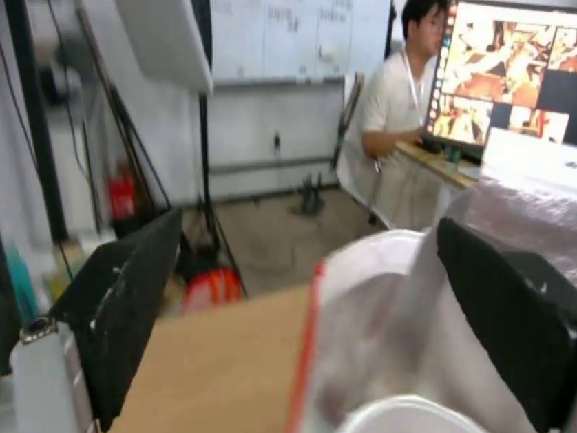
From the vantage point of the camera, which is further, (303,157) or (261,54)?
(303,157)

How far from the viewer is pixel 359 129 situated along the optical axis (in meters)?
1.993

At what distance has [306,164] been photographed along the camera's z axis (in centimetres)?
315.2

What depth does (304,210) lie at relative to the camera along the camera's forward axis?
301.8cm

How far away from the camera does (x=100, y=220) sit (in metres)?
1.780

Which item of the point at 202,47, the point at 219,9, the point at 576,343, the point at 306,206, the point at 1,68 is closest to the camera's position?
the point at 576,343

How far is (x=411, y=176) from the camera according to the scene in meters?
1.666

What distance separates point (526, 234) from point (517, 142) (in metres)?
0.057

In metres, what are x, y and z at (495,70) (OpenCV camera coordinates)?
(0.691, -0.366, 1.133)

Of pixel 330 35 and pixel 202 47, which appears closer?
pixel 202 47

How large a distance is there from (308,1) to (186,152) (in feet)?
4.367

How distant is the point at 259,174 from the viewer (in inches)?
120.51

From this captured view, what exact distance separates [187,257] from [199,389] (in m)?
1.736

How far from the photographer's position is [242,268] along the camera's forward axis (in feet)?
7.457

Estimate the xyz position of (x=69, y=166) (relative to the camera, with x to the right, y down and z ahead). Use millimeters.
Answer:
(-1028, -177, 1540)

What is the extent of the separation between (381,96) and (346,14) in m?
1.210

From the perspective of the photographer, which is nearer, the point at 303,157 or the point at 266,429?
the point at 266,429

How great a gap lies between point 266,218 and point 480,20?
196.9 cm

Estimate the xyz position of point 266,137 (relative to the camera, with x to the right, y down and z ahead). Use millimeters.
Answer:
(-202, -531, 3020)

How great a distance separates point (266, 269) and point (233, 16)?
1.390 metres

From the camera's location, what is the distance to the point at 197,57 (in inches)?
54.51

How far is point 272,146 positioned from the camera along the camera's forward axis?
10.088 feet

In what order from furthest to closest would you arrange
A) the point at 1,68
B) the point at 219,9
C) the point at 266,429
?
the point at 219,9 > the point at 1,68 > the point at 266,429
